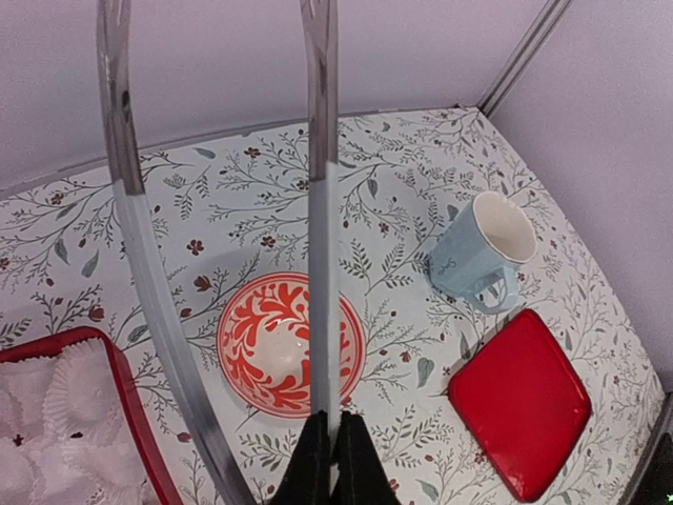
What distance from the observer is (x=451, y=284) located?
14.32 inches

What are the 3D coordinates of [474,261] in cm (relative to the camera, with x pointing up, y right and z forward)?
(-1.3, 13.3, 32.0)

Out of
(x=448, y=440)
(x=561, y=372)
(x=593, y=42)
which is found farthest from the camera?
(x=593, y=42)

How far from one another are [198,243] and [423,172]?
12.66 inches

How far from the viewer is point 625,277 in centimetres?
51.8

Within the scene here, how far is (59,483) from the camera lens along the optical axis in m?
0.176

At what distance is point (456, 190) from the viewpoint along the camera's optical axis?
495 millimetres

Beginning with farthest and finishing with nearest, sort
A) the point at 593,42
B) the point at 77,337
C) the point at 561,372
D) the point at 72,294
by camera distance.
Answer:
the point at 593,42, the point at 561,372, the point at 72,294, the point at 77,337

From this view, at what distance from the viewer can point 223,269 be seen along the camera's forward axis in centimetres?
33.1

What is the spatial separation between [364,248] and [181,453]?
10.84 inches

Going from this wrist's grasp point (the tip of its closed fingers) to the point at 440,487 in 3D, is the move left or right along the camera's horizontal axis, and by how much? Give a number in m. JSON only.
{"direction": "right", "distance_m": 0.101}

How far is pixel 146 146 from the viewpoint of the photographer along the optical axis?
0.384m

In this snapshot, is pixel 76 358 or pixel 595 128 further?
pixel 595 128

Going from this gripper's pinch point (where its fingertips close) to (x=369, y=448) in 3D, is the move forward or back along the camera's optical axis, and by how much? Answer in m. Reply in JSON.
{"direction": "back", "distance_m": 0.020}

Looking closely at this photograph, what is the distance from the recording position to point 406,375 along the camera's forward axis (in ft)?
1.088

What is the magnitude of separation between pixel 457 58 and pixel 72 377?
67.9 centimetres

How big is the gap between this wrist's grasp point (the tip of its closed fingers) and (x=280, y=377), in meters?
0.202

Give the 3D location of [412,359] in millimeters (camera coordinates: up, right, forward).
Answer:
(-112, 80, 343)

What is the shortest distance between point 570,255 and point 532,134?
26.6 cm

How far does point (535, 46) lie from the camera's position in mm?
546

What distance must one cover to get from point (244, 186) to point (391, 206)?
180 mm

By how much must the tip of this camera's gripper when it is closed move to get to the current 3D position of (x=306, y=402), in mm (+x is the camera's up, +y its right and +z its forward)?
(-67, -21, 164)

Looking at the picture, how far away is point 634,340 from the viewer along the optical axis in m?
0.473

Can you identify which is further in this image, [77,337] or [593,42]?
[593,42]

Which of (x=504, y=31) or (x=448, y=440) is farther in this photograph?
(x=504, y=31)

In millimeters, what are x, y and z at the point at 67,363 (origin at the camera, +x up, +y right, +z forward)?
(-94, -215, 225)

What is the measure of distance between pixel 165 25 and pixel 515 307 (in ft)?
1.691
